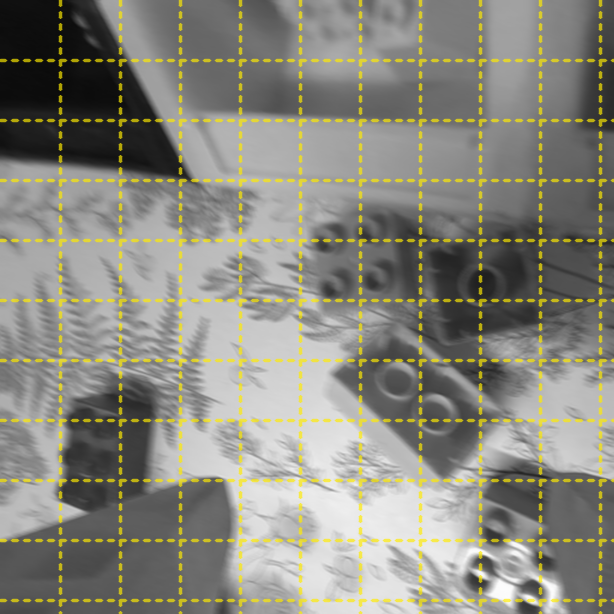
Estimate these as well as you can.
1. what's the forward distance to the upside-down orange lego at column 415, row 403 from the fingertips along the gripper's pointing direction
6.5 cm.
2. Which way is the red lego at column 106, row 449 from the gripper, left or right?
Left.
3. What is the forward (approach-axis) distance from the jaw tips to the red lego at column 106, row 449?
10.3 cm.
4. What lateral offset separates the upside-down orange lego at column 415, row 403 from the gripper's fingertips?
1.0 cm right.
